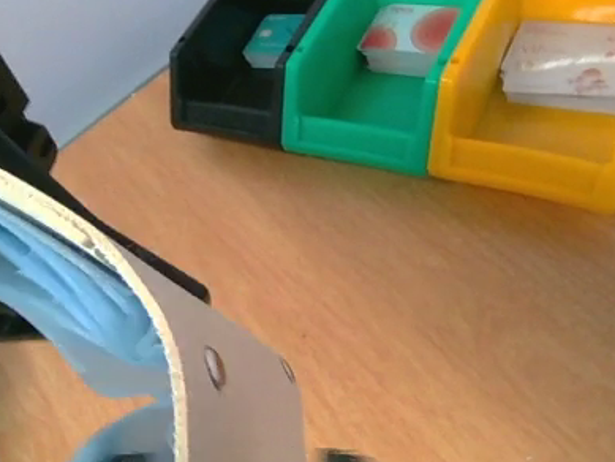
Which is farther away in this picture, the green bin at 408,37 or the card holder at 228,431?
the green bin
Which is farther away in this picture, the point at 418,190 or the point at 397,424?
the point at 418,190
Which is farther away in this picture, the point at 100,277 or the point at 10,105?
the point at 10,105
Which is farther away in this picture, the point at 282,173 or the point at 601,250?
the point at 282,173
Estimate the distance between the camera and the point at 508,140. (Unit: centimeters) No need to be exact.
48 cm
